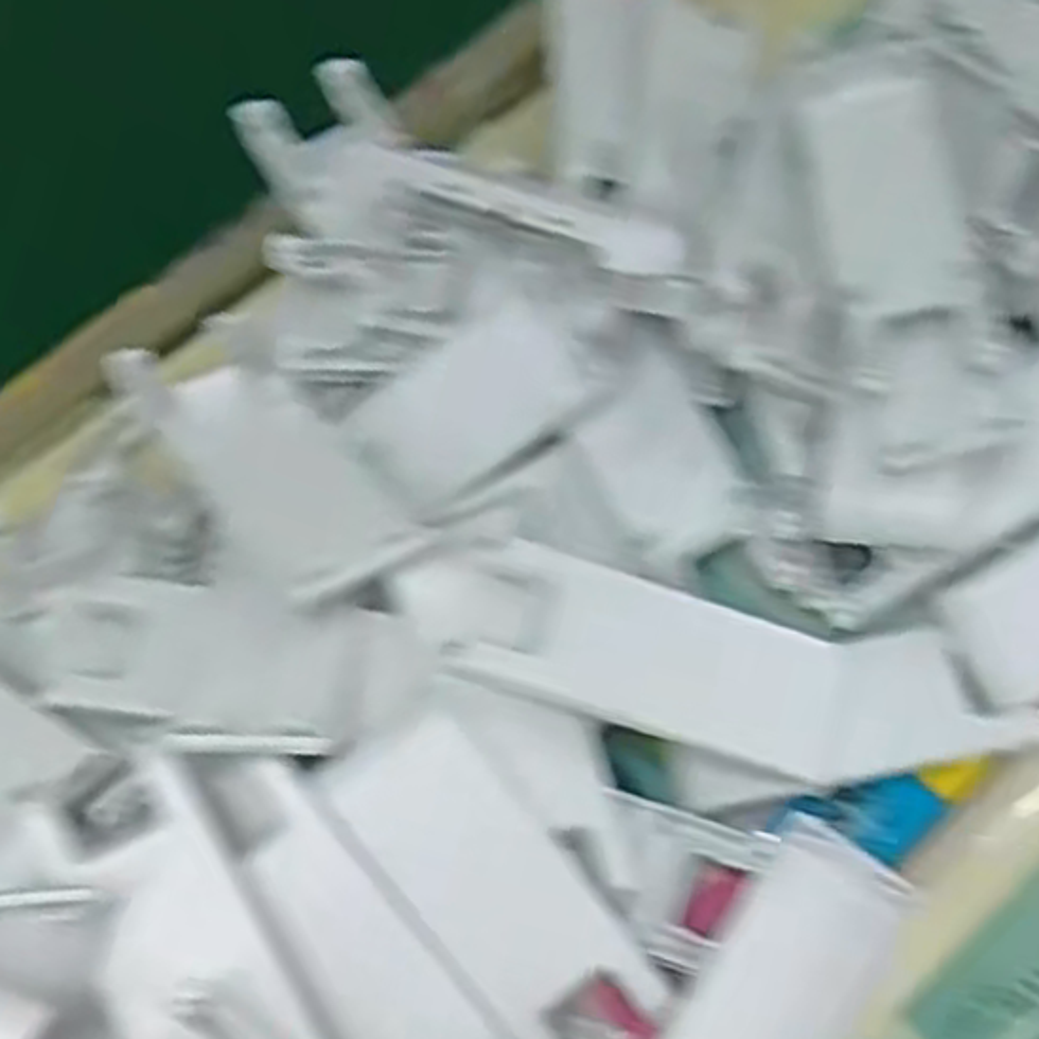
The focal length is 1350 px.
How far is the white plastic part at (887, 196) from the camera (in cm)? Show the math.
Edge pixels: (856, 83), (912, 315)
Actual size ≈ 6.7 cm
Apparent size = √((912 − 856)² + (315 − 83)²) = 239 px
Distance from the camera = focal length × actual size / apparent size = 1350 × 6.7 / 239 = 37.8 cm
